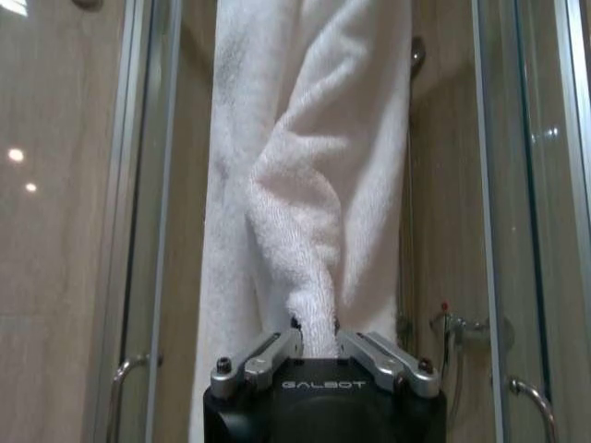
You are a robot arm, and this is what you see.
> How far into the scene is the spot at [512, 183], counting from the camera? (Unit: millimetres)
around 430 mm
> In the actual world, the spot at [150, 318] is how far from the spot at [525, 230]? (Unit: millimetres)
around 603 mm
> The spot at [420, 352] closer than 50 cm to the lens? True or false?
false
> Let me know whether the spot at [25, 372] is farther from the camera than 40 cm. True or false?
true
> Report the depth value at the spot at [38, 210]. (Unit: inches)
around 30.5 in
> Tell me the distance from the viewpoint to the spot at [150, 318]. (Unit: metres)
around 0.516 m
